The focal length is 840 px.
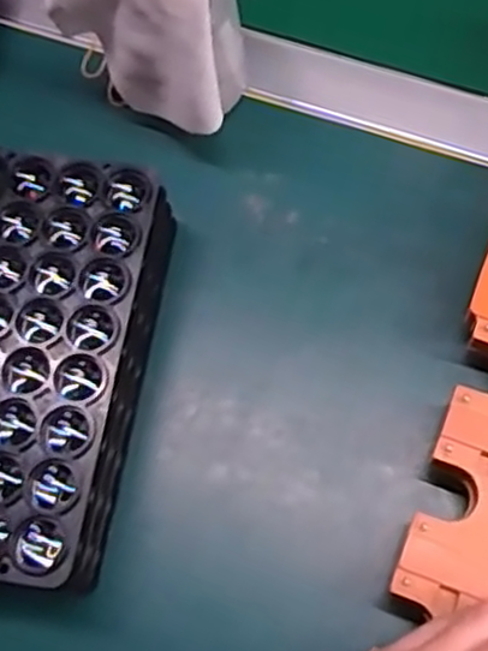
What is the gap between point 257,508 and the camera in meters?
0.40

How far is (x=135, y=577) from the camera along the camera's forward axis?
397mm

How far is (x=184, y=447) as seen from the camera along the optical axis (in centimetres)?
41.0

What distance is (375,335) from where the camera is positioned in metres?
0.42

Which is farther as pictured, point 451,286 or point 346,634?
point 451,286

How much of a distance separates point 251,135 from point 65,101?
0.11 metres

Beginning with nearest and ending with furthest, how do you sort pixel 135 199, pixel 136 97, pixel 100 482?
pixel 100 482 < pixel 135 199 < pixel 136 97

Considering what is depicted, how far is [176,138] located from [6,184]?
0.11 m

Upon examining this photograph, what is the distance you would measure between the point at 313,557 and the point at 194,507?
61 millimetres

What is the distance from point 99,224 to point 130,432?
4.06 inches

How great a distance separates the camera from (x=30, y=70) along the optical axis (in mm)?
489

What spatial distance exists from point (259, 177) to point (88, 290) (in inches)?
4.89

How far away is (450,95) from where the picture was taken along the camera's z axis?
0.46m

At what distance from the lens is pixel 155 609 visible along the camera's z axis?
39.5 cm

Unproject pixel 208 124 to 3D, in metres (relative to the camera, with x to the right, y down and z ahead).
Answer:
(-0.018, -0.104, 0.434)

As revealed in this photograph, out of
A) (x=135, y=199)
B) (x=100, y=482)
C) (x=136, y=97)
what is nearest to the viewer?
(x=100, y=482)

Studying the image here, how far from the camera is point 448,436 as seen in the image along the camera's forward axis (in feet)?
1.22

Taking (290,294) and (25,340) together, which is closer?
(25,340)

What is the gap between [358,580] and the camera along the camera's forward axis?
0.39 metres

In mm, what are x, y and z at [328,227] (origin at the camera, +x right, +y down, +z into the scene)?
(45, -52, 448)

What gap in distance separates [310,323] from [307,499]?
0.09 metres

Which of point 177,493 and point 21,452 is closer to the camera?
point 21,452

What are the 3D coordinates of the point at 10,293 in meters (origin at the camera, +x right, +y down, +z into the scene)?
(-0.107, -0.015, 0.394)
